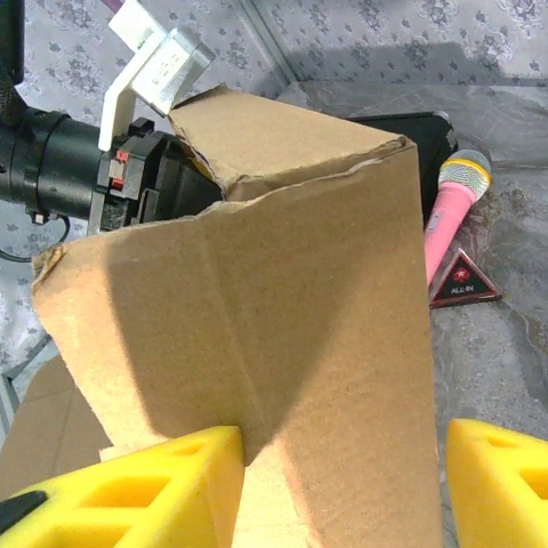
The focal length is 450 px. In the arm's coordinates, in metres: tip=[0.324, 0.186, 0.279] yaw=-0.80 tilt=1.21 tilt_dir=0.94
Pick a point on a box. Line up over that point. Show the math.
Box: at (267, 314)
Where the gripper would land: (374, 467)
Error right in the picture ≈ -0.001 m
Error up in the picture ≈ 0.013 m
Picture right, in the arm's axes = (cos(yaw), sin(yaw)) = (cos(-0.80), sin(-0.80)) = (0.697, -0.717)
Picture up, in the arm's axes = (-sin(yaw), cos(yaw)) = (0.717, 0.697)
Move = error right × picture right + error up × picture up = -0.001 × (0.697, -0.717) + 0.013 × (0.717, 0.697) = (0.009, 0.010) m
New position = tip + move = (0.324, 0.186) + (0.009, 0.010) = (0.333, 0.196) m
Length of the move = √(0.009² + 0.010²) = 0.013 m
Already lined up (within 0.02 m)? 0.013 < 0.02, so yes
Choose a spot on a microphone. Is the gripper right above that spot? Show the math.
Microphone: at (466, 170)
Where the gripper would land: (374, 467)
Error right in the picture ≈ 0.045 m
Error up in the picture ≈ 0.330 m
Picture right, in the arm's axes = (cos(yaw), sin(yaw)) = (cos(-0.80), sin(-0.80)) = (0.697, -0.717)
Picture up, in the arm's axes = (-sin(yaw), cos(yaw)) = (0.717, 0.697)
Move = error right × picture right + error up × picture up = 0.045 × (0.697, -0.717) + 0.330 × (0.717, 0.697) = (0.268, 0.198) m
New position = tip + move = (0.324, 0.186) + (0.268, 0.198) = (0.592, 0.384) m
Length of the move = √(0.268² + 0.198²) = 0.333 m
Lined up (within 0.02 m)? 0.333 ≥ 0.02, so no
